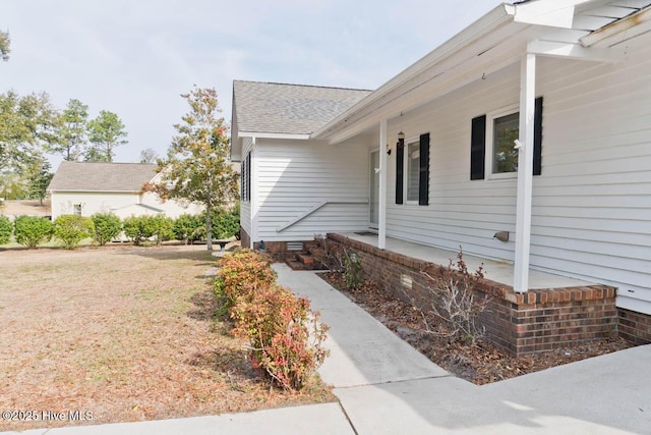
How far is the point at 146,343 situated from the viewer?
4.38 meters

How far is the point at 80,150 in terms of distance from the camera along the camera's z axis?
51156 millimetres

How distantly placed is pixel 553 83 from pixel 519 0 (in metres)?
1.59

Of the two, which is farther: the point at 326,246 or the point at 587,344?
the point at 326,246

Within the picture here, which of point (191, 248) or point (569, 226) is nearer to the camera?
point (569, 226)

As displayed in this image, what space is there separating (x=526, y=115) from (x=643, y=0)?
1660mm

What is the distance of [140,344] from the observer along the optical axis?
14.2 ft

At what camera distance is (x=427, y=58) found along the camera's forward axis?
443cm

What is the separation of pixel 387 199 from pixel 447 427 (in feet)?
22.8

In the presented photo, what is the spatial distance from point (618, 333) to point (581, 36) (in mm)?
2872

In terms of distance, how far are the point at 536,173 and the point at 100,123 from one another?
59446 mm

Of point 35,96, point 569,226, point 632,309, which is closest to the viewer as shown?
point 632,309

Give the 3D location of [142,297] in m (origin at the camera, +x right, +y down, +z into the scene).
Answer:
(-3.14, 1.38, 6.66)

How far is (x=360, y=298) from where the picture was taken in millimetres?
6281

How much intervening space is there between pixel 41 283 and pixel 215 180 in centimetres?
599

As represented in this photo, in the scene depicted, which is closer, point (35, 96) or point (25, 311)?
point (25, 311)

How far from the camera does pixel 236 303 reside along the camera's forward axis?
4.59 m

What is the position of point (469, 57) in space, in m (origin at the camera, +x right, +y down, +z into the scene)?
(1.51, -1.68, 4.07)

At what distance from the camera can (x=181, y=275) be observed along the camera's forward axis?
29.3ft

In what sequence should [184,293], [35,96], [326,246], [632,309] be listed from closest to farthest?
1. [632,309]
2. [184,293]
3. [326,246]
4. [35,96]

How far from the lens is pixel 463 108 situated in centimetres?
640

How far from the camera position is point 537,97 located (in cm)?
477

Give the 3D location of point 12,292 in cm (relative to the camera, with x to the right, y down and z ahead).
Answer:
(-586, 141, 725)
